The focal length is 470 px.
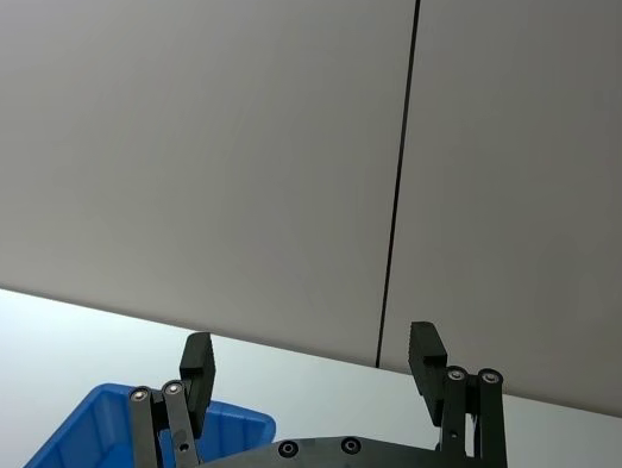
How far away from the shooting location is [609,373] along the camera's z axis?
504 millimetres

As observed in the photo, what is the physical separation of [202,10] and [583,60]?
362 mm

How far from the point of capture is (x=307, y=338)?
1.944 ft

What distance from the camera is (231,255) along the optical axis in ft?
1.888

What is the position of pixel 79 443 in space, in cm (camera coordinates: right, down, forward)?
(-20.3, 18.3, 40.5)

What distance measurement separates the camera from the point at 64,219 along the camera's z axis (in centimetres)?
61.9

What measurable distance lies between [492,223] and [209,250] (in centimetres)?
32.7

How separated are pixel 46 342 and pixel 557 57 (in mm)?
651

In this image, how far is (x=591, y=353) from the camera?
1.644 ft

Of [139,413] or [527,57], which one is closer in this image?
[139,413]

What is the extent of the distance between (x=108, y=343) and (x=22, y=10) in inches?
16.21

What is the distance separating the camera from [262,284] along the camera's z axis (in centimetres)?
57.9

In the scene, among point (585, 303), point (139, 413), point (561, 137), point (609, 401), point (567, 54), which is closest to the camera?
point (139, 413)

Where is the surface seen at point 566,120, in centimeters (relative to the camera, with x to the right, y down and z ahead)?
(23.1, -10.2, 42.5)

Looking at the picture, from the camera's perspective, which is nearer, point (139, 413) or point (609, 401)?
point (139, 413)

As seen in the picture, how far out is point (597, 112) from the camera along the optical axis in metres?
0.415

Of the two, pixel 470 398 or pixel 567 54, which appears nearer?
pixel 470 398

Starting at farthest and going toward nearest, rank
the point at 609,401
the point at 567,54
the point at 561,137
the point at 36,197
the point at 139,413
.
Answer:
the point at 36,197
the point at 609,401
the point at 561,137
the point at 567,54
the point at 139,413

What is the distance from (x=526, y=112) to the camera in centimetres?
43.1

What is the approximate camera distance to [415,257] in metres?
0.515

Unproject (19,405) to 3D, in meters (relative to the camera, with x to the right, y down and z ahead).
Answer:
(-0.318, 0.187, 0.502)

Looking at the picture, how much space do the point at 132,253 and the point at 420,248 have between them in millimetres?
368

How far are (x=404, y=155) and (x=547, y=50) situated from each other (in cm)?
15.3
